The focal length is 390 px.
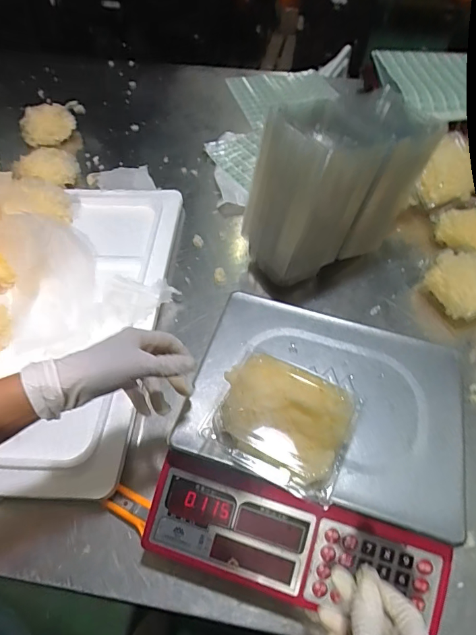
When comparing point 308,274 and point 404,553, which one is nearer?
point 404,553

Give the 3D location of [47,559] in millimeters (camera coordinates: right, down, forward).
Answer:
(-213, 270, 439)

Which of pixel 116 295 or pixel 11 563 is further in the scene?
pixel 116 295

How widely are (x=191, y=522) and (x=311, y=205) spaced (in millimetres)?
416

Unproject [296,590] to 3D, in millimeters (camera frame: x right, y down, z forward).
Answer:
(58, 269, 387)

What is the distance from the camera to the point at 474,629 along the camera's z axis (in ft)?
1.335

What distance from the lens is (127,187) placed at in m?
0.816

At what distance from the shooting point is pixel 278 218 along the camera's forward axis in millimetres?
606

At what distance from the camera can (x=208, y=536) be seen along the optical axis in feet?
1.333

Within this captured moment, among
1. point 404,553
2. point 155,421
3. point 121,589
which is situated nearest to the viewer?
point 404,553

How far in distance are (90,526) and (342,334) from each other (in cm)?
37.6

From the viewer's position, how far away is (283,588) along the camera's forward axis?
1.277 feet

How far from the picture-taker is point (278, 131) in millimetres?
563

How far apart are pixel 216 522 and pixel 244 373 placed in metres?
0.160

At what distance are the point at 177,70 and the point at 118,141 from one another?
1.196 ft

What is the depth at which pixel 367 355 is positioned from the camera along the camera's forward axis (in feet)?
1.550

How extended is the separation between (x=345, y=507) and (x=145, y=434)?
0.882ft

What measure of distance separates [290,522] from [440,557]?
0.146m

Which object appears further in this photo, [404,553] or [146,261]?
[146,261]

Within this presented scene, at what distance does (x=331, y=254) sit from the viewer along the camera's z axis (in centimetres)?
63.6

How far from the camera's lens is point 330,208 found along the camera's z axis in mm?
552

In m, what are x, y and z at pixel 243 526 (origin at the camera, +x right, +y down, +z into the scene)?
(0.006, 0.215, 0.405)

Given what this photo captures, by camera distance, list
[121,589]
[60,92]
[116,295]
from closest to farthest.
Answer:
1. [121,589]
2. [116,295]
3. [60,92]
